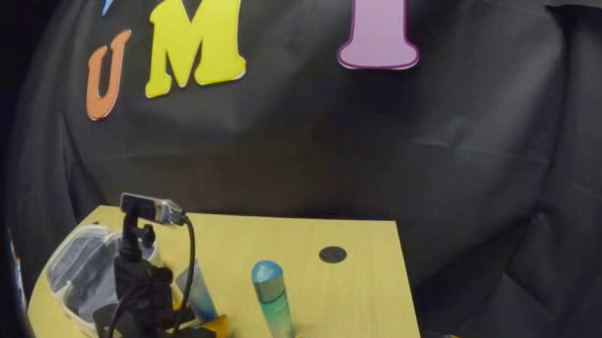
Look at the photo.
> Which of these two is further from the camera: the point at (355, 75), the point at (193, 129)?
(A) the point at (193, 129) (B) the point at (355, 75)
A
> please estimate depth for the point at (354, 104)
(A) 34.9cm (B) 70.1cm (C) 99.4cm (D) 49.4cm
B
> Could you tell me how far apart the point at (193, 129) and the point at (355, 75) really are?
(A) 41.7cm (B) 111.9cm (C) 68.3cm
A
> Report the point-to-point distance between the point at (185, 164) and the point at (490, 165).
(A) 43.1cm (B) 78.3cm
B
